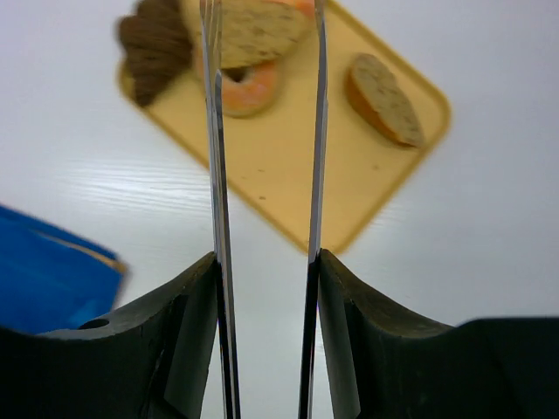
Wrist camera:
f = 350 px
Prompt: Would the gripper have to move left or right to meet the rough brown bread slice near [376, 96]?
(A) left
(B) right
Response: B

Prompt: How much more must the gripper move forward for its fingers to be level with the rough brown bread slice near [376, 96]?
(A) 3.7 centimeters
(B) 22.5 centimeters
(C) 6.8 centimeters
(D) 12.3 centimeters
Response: B

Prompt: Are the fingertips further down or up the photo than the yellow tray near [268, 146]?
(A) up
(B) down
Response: B

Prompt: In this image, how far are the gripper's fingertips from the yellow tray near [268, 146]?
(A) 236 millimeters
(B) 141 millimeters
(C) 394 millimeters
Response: A

